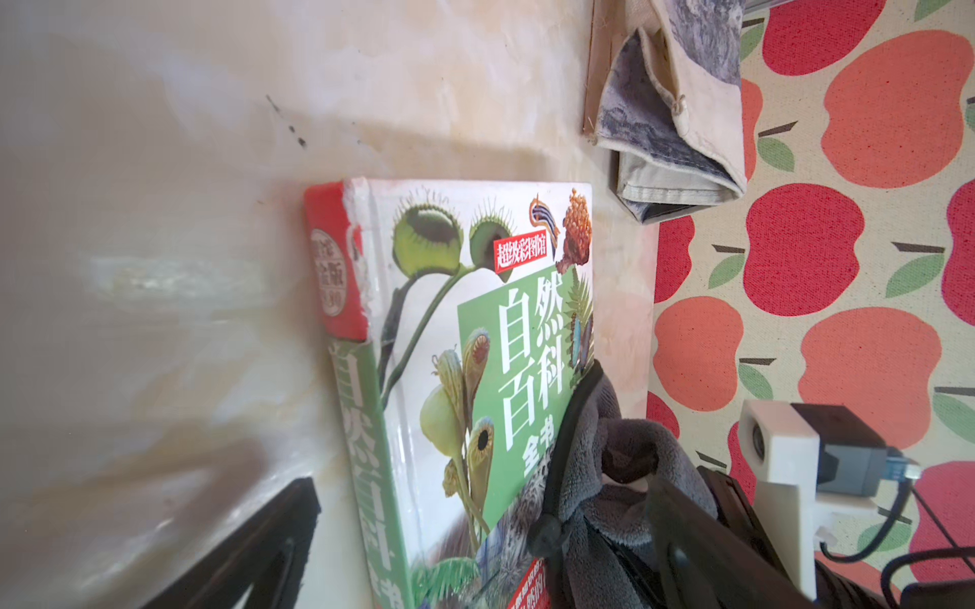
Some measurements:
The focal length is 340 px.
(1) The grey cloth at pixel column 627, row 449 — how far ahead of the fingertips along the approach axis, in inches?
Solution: 3.3 in.
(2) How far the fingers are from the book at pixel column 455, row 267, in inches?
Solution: 2.6 in.
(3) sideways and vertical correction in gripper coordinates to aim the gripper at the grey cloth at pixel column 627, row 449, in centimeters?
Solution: 8.9 cm to the right, 8.3 cm down.
